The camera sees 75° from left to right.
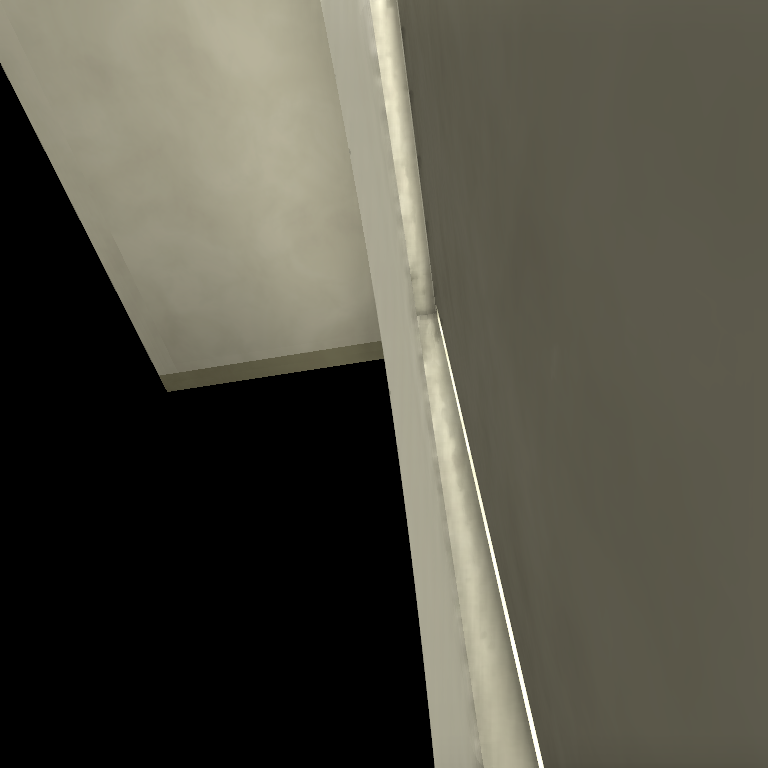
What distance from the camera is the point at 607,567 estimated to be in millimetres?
323

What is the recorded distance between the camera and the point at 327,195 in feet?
6.50

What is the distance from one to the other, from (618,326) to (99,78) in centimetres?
215.5

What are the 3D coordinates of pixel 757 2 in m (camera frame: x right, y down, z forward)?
(0.096, -0.098, 0.128)

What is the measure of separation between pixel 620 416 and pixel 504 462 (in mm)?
506

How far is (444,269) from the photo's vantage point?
1.44m

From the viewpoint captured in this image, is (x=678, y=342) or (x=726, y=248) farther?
(x=678, y=342)

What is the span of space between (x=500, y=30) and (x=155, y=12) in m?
1.80

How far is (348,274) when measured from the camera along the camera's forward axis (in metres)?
2.17

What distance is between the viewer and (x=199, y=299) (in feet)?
7.30

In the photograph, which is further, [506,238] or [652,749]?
[506,238]

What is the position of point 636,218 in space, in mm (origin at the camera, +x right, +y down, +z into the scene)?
(108, -71, 211)

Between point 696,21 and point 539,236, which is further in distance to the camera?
point 539,236

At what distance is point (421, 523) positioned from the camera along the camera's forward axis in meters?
0.03

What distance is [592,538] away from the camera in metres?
0.35

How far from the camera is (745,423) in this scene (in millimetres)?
158

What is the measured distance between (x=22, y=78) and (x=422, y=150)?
1444 mm

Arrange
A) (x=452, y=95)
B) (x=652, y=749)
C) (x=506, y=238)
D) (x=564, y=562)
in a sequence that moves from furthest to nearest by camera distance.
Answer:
(x=452, y=95)
(x=506, y=238)
(x=564, y=562)
(x=652, y=749)

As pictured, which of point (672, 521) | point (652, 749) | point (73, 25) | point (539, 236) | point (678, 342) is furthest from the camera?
point (73, 25)

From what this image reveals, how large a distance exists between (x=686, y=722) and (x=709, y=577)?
0.10m

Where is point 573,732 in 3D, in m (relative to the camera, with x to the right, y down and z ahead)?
(0.201, 0.370, 0.525)

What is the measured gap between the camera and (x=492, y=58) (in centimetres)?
43.4

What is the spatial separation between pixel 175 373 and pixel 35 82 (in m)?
1.25
